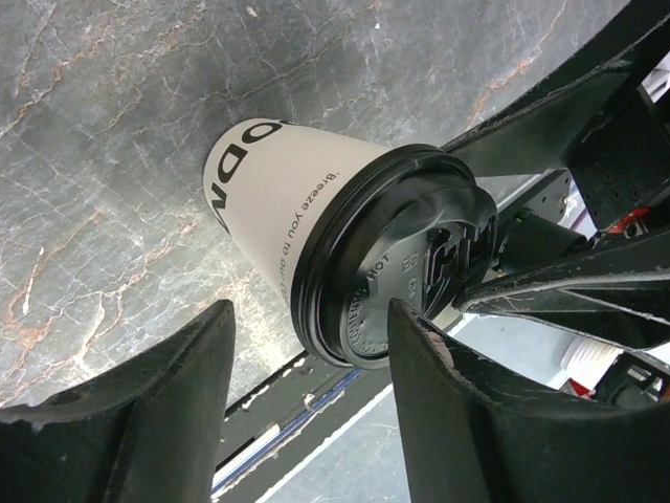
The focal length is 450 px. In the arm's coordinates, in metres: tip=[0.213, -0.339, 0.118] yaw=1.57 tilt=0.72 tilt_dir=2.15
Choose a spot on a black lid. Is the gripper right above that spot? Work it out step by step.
Black lid: at (401, 238)
Where the gripper would land: (309, 309)
Error right in the image: about 0.026 m
Error up in the image: about 0.024 m
Image right, in the arm's axes = (cos(yaw), sin(yaw)) = (cos(1.57), sin(1.57)) = (0.001, 1.000)
Image up, in the arm's axes = (-sin(yaw), cos(yaw)) = (-1.000, 0.001)
Move = error right * image right + error up * image up = 0.026 * (0.001, 1.000) + 0.024 * (-1.000, 0.001) = (-0.024, 0.026) m
Target = tip + move = (0.213, -0.339) + (-0.024, 0.026) = (0.189, -0.313) m
Distance to move = sqrt((-0.024)^2 + 0.026^2) = 0.035 m
Lined up (within 0.02 m)? 0.035 >= 0.02, so no
